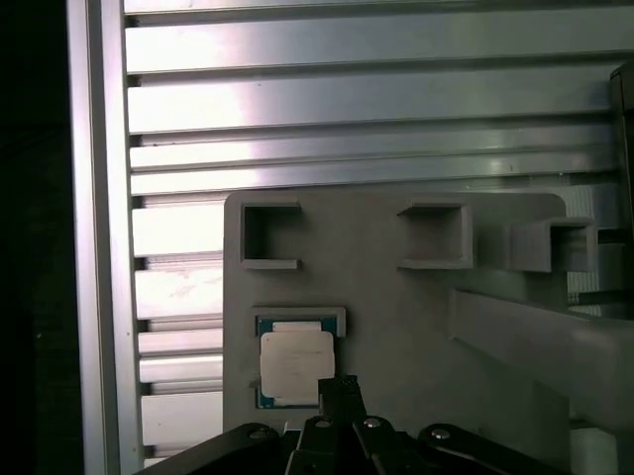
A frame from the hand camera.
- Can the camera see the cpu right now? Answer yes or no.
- Yes
